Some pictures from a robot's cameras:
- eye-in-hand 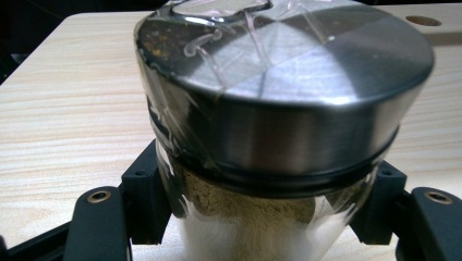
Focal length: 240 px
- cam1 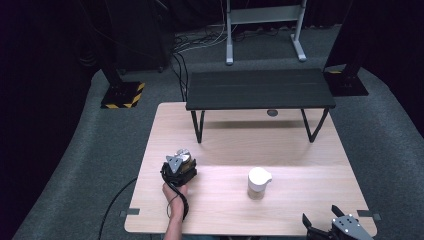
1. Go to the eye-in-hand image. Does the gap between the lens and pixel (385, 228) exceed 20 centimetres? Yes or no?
no
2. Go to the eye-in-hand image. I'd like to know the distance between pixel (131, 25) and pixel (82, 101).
19.3 centimetres
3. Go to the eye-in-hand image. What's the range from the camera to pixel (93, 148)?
17.1 centimetres
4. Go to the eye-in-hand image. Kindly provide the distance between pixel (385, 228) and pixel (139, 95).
21.0 centimetres
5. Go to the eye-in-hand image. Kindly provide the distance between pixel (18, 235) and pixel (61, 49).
24.5 centimetres
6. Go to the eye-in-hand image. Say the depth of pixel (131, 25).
35.2 centimetres
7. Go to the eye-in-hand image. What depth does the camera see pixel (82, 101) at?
21.2 centimetres
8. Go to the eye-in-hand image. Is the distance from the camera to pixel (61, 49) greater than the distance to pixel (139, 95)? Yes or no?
yes
